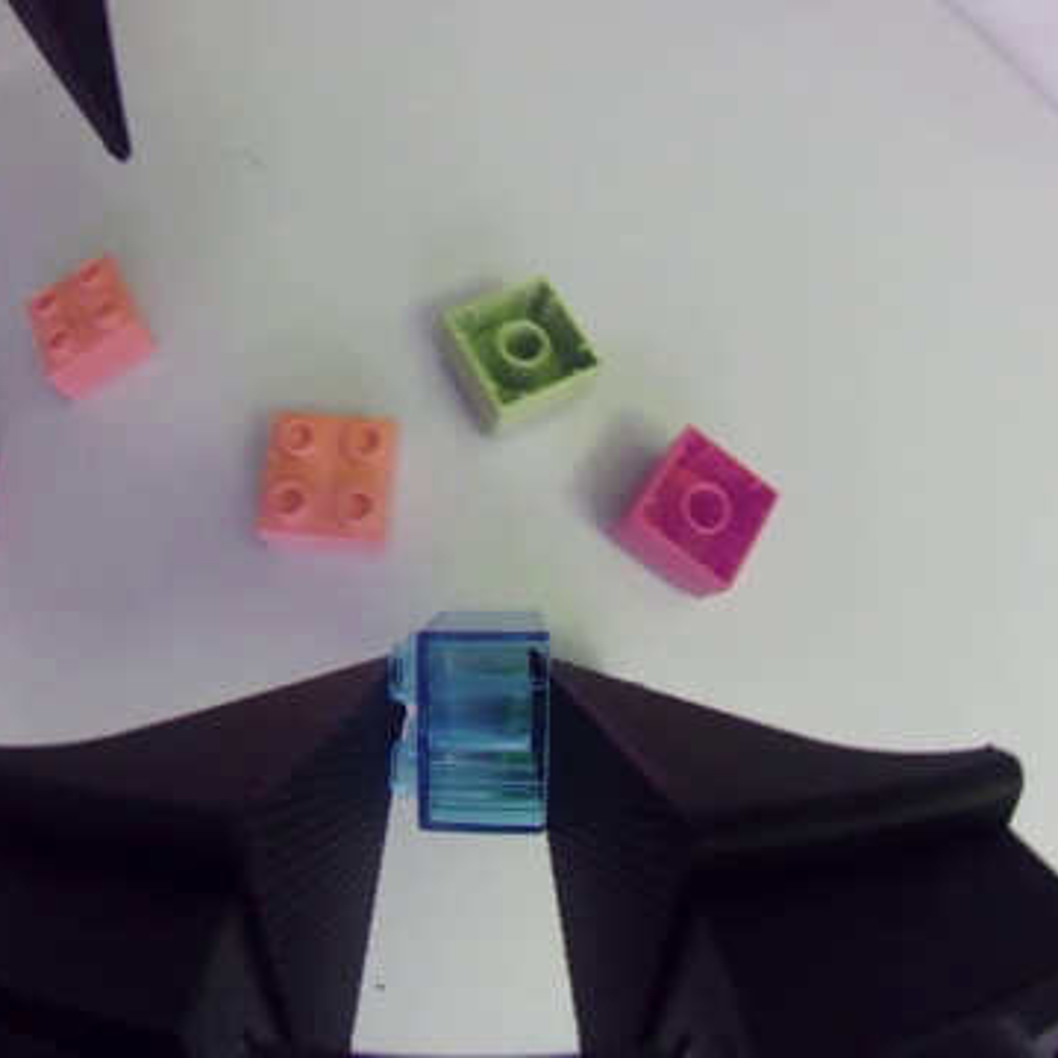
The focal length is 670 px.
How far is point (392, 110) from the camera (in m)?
0.216
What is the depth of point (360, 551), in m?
0.164
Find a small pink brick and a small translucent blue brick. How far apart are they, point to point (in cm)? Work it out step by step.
Small pink brick: at (689, 527), depth ~ 16.1 cm
Small translucent blue brick: at (474, 659), depth ~ 9.9 cm
Offset in the image plane ~ 5.5 cm
Depth offset = 16.1 - 9.9 = 6.2 cm
Straight-line distance = sqrt(offset in the image plane**2 + depth offset**2) = sqrt(5.5**2 + 6.2**2) = 8.3 cm
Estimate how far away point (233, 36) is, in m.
0.225
